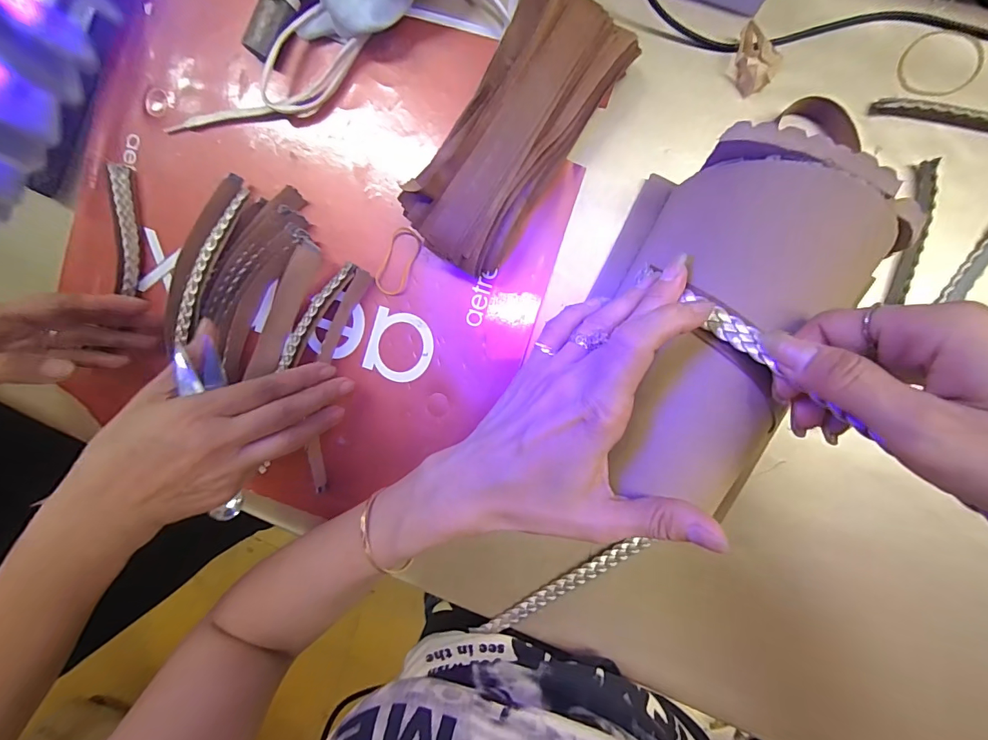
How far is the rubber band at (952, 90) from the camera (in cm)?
28.4
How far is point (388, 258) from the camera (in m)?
0.33
